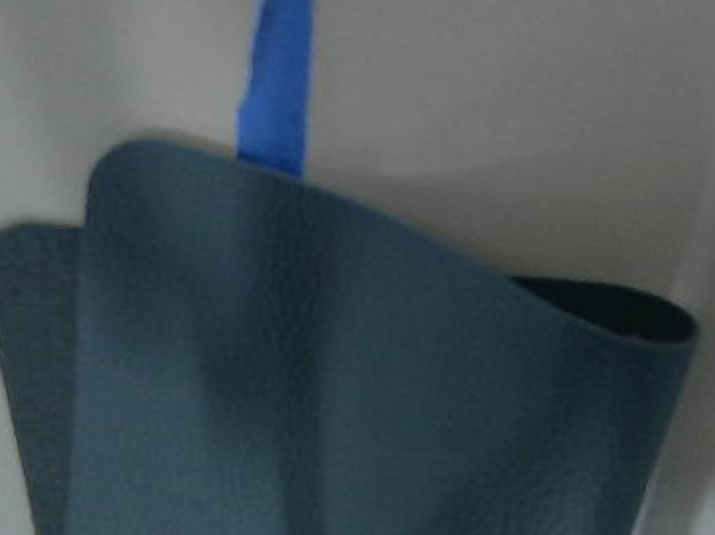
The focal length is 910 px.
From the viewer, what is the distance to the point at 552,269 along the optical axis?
13.4 cm

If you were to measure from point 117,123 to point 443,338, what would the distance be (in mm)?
57

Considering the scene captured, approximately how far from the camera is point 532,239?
13.2cm

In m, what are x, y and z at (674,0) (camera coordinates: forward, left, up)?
(0.111, -0.040, 0.033)

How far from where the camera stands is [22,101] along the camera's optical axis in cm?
13.7

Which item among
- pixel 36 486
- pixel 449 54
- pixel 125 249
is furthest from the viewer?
pixel 36 486

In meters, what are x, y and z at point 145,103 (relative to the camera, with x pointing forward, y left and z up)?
(0.133, 0.031, 0.024)

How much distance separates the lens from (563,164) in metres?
0.125

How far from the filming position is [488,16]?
4.59 inches

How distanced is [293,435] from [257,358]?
0.014 metres

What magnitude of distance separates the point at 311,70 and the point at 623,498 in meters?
0.075

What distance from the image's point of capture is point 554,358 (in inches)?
4.84

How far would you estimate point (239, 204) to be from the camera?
13.4 centimetres

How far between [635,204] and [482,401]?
3.5 centimetres

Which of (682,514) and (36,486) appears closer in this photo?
(682,514)

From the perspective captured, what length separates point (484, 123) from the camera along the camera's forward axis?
124mm

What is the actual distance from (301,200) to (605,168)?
4.3 centimetres

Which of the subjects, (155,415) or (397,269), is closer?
(397,269)

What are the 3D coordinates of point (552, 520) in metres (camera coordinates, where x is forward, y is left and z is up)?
(0.131, -0.028, -0.036)

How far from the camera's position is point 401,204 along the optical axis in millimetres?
133

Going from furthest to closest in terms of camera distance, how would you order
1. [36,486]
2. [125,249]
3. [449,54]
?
[36,486]
[125,249]
[449,54]

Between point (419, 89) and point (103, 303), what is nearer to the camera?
point (419, 89)

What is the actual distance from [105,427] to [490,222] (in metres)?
0.076
